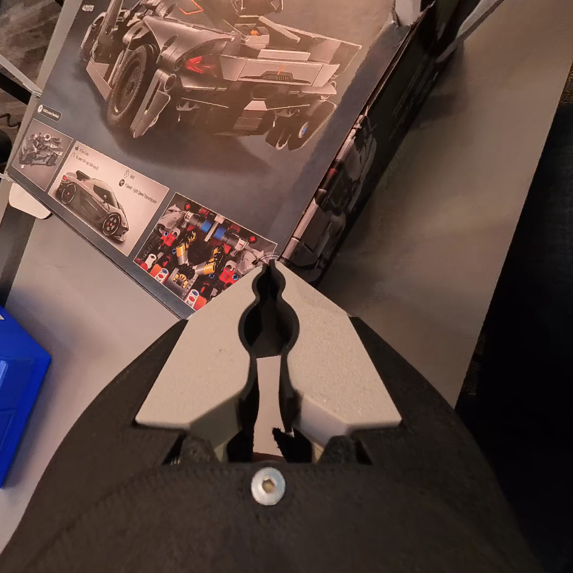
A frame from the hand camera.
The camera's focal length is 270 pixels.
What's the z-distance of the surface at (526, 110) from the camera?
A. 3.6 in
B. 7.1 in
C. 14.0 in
B

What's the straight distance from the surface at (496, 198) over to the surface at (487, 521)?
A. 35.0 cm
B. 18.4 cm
B

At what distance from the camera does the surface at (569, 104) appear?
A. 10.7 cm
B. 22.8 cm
B

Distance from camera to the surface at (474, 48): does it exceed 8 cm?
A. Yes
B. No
A

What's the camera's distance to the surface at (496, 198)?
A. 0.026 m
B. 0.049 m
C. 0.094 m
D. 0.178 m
D

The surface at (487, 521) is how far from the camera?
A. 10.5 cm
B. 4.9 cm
B

